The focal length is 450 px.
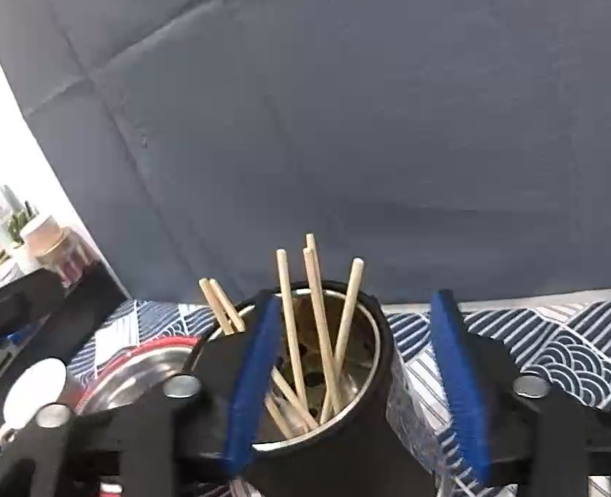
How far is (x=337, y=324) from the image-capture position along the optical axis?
0.234 meters

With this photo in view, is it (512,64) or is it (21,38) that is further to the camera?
(21,38)

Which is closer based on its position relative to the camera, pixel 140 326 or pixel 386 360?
pixel 386 360

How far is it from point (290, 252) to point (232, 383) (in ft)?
1.132

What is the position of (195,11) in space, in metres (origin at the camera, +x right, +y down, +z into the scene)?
(-0.089, -0.178, 0.300)

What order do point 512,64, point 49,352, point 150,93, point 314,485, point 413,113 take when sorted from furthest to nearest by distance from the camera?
point 49,352, point 150,93, point 413,113, point 512,64, point 314,485

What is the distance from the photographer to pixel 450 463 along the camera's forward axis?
0.283m

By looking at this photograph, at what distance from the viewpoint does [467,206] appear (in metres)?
0.324

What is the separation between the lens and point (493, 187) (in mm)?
304

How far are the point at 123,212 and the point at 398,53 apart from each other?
384 millimetres

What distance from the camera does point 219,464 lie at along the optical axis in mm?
72

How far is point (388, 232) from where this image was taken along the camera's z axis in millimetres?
371

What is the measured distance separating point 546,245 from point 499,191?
0.213 ft

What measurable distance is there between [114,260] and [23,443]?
58.1 cm

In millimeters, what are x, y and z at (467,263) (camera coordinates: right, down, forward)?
(136, 15, 360)

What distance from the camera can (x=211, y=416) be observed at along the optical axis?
0.263 feet

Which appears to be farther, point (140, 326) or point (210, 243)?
point (140, 326)

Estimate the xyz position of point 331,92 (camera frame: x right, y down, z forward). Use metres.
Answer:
(0.018, -0.111, 0.304)

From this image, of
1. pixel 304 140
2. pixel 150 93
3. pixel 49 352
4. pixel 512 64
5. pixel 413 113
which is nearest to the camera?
pixel 512 64

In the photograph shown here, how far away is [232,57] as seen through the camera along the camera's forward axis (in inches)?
12.42

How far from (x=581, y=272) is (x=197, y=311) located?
16.77 inches

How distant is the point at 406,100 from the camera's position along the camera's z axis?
0.287m

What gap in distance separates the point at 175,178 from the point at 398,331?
262mm
